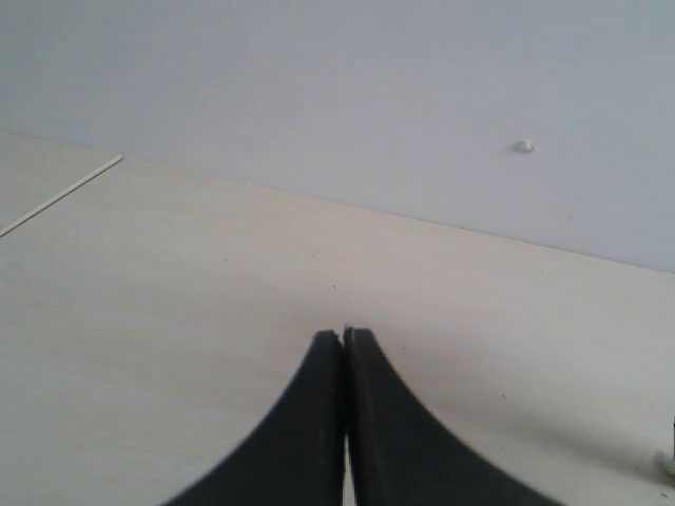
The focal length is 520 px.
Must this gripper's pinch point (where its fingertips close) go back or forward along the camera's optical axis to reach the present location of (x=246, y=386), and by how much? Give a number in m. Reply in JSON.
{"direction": "forward", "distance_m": 0.266}

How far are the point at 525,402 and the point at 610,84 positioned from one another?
14.73 inches

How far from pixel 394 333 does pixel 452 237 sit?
0.778ft

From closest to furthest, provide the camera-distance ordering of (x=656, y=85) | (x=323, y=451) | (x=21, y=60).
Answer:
(x=323, y=451)
(x=656, y=85)
(x=21, y=60)

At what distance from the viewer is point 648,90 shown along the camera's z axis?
22.87 inches

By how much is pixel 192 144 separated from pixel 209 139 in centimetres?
2.6

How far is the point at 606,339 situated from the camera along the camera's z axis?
0.52 m

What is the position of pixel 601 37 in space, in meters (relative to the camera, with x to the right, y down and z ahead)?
(0.284, -0.206, 0.561)

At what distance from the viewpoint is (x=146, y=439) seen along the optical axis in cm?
33.3

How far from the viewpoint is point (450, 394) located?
0.41m

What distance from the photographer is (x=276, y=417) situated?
0.266 feet

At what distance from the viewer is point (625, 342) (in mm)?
522

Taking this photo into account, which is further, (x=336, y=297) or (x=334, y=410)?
(x=336, y=297)

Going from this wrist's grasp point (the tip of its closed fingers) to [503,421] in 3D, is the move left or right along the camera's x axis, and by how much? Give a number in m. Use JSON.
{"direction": "right", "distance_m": 0.126}

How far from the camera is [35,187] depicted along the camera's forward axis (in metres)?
0.61

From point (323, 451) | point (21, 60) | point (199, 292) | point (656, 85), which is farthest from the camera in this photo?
point (21, 60)

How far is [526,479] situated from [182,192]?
1.622 feet

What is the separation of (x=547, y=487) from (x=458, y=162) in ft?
1.31

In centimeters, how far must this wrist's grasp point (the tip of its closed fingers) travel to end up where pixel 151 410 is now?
28.1

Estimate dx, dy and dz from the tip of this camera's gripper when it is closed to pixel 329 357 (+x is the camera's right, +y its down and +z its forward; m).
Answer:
(-0.003, -0.007, -0.020)

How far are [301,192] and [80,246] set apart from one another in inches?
11.33

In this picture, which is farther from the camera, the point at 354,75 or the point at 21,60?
the point at 21,60

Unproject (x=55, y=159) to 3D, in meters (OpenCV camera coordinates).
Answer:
(-0.363, -0.091, 0.680)

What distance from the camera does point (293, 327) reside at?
45.6 centimetres

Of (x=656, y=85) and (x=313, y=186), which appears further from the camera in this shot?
(x=313, y=186)

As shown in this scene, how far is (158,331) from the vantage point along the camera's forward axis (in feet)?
1.39

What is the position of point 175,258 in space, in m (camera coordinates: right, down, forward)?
(-0.160, 0.029, 0.521)
